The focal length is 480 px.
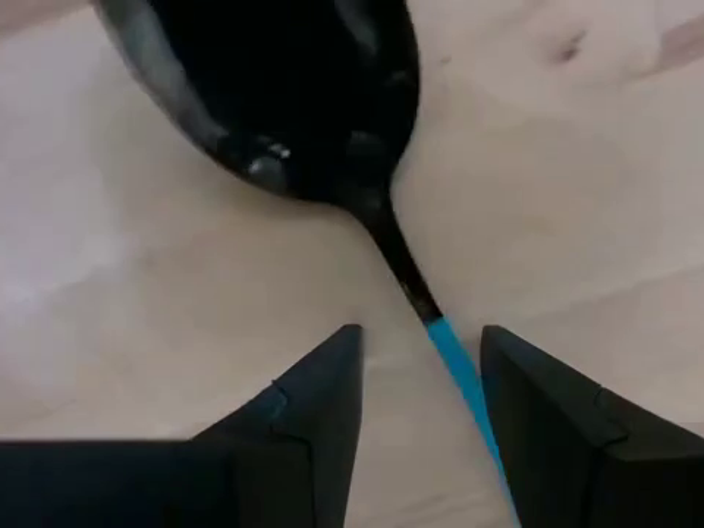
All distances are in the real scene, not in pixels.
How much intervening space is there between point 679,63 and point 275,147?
0.070 metres

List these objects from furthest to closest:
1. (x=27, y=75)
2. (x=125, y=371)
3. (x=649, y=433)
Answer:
1. (x=125, y=371)
2. (x=27, y=75)
3. (x=649, y=433)

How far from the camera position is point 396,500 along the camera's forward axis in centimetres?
12.0

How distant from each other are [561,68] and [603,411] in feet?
0.182

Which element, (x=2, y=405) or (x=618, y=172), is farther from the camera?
(x=2, y=405)

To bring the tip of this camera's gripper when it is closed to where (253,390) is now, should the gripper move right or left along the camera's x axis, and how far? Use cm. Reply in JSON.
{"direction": "left", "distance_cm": 3.9}

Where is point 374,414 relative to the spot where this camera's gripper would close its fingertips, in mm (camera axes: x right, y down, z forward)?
(-12, 14, 0)

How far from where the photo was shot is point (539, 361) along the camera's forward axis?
83 millimetres

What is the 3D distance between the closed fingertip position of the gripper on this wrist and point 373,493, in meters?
0.041

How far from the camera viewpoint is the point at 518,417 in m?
0.080

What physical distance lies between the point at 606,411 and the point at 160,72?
8.2 centimetres

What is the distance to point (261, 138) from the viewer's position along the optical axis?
0.077 m

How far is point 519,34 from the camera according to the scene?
0.076 meters

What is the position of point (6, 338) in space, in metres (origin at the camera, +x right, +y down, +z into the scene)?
(-0.069, 0.015, 0.100)

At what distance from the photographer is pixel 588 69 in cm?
7.8

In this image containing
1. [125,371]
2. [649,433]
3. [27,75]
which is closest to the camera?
[649,433]

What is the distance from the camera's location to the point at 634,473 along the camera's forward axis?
0.161 feet

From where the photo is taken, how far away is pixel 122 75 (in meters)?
0.079

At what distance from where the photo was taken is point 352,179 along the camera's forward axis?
8.2 centimetres

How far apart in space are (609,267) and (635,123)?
28 millimetres

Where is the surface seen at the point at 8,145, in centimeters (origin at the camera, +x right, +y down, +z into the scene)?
(-5.8, -2.0, 8.4)

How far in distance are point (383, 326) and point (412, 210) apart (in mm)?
26

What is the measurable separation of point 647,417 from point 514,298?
0.037 metres

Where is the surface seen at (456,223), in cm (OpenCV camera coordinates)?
(2.0, -0.8, 8.9)

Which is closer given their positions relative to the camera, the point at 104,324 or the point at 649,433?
the point at 649,433

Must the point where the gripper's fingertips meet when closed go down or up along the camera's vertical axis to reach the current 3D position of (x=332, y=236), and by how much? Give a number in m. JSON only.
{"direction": "up", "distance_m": 0.025}
